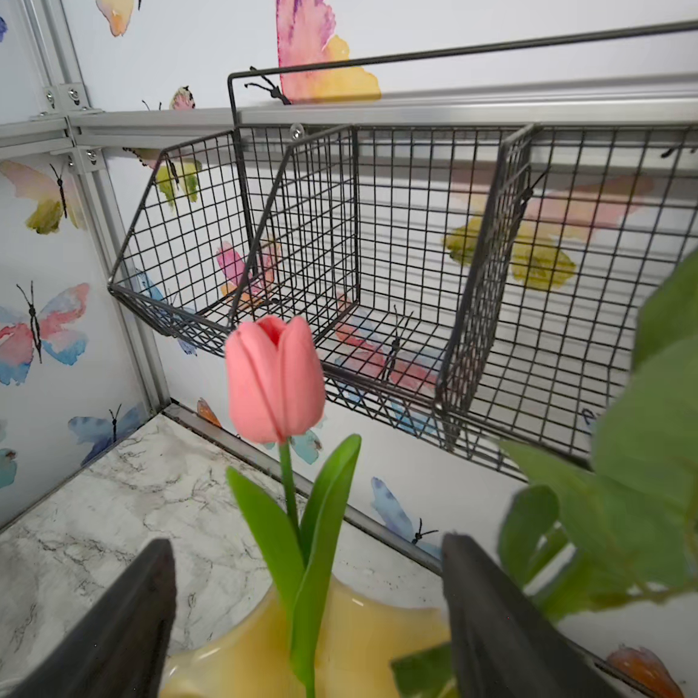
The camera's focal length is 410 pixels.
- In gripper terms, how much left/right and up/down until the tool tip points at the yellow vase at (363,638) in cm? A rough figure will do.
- The offset is 3 centimetres to the right and 10 centimetres down.
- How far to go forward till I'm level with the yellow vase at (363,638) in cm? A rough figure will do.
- It's 4 centimetres.
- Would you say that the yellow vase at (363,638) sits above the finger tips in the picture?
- No.
